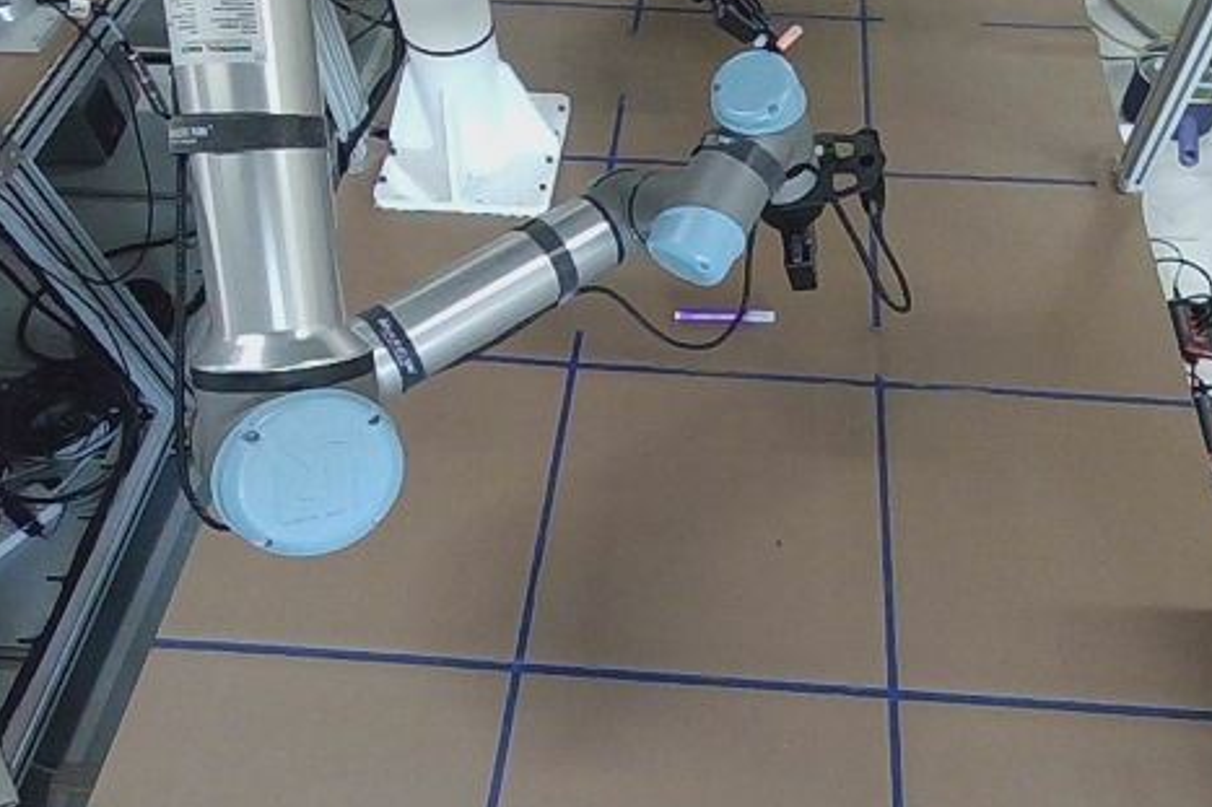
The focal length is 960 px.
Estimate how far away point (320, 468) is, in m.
0.617
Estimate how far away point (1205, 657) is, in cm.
102.9
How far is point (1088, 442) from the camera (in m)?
1.188
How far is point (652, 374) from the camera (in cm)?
124.6
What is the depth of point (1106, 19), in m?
1.868
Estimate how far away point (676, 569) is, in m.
1.088
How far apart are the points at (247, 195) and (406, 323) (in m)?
0.220
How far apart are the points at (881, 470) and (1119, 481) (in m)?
0.286
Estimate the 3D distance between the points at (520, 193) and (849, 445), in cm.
62.0
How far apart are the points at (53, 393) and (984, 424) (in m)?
1.941
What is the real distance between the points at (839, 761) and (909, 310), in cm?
61.0
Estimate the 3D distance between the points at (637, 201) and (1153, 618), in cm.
72.3
